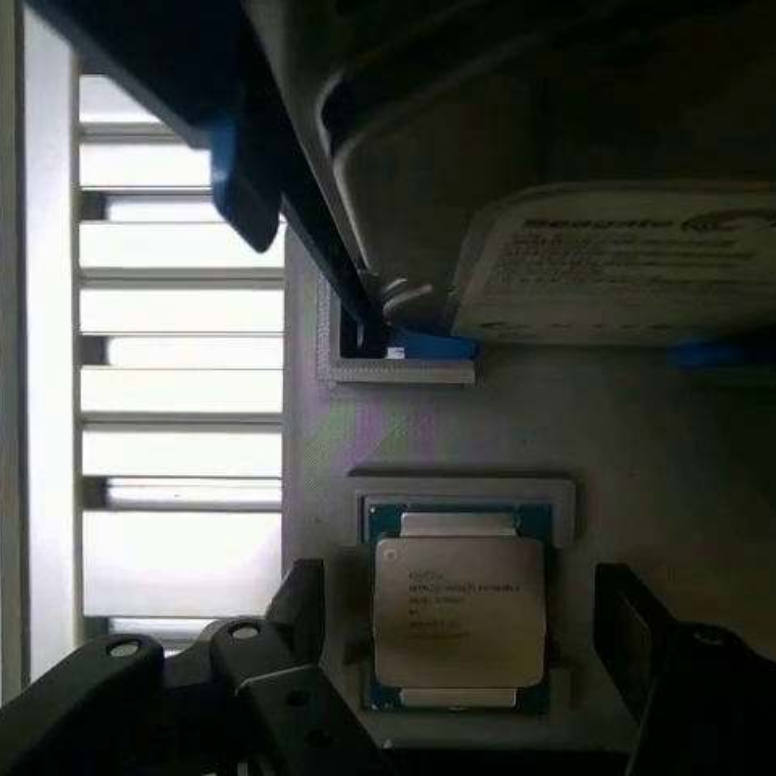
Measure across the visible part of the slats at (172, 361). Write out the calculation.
Actual span ≈ 5.7 cm
Edge pixels: (83, 361), (280, 361)
Span in the image = 280 − 83 = 197 px
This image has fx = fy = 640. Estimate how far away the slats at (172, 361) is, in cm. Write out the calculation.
Distance from the camera = focal length × actual span ÷ span in the image = 640 × 5.7 ÷ 197 = 18.5 cm
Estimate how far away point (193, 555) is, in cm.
17.9
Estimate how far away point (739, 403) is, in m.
0.167
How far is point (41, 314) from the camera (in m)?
0.179
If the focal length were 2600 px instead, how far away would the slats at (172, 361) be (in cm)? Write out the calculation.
Distance from the camera = focal length × actual span ÷ span in the image = 2600 × 5.7 ÷ 197 = 75.2 cm
